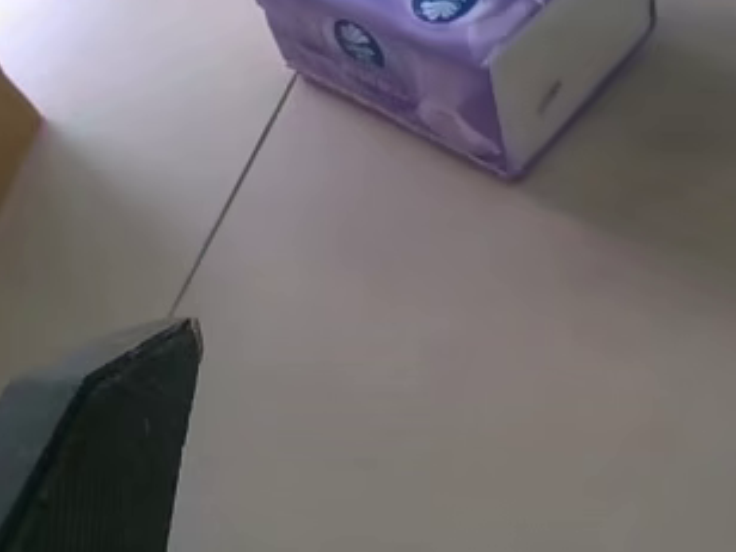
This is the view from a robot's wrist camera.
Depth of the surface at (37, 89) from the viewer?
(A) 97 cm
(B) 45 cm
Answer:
B
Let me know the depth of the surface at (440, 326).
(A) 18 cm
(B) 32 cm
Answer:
B
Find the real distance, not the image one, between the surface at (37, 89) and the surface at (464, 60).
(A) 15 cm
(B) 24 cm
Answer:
B
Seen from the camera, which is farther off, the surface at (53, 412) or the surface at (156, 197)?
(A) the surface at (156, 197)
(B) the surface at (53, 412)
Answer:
A
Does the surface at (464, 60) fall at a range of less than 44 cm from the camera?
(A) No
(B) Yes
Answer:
B
